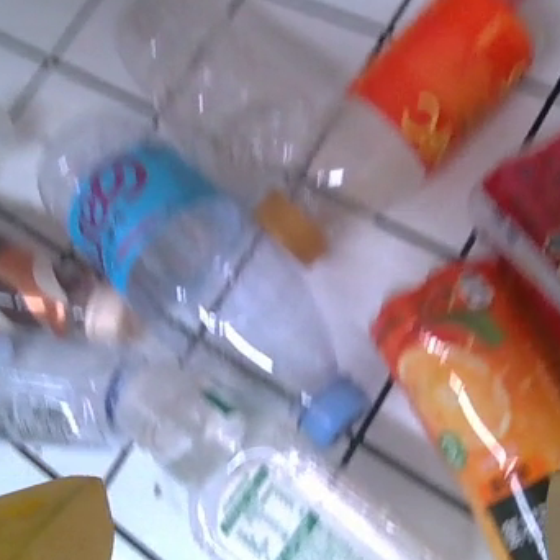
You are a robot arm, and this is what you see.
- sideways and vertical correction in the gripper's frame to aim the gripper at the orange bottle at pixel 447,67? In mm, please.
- right: 57 mm and up: 24 mm
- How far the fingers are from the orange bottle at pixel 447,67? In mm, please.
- 236 mm
